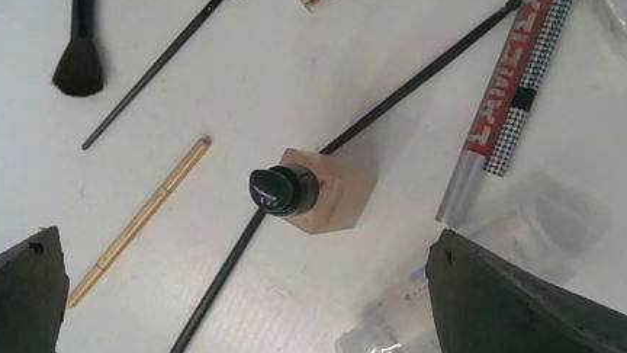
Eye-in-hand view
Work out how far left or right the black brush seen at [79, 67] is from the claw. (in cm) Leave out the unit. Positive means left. 11.5
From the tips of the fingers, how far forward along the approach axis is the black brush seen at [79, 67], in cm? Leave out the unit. 23.6
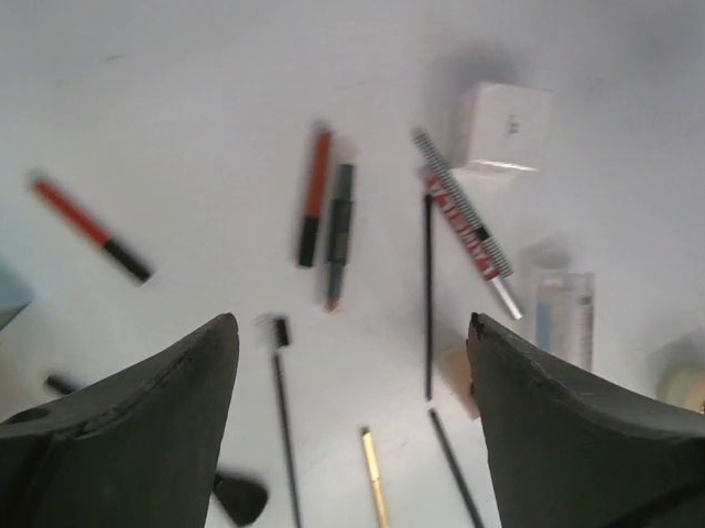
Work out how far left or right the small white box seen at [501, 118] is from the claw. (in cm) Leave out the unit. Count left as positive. -10.2
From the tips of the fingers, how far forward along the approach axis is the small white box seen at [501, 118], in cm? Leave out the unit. 20.4
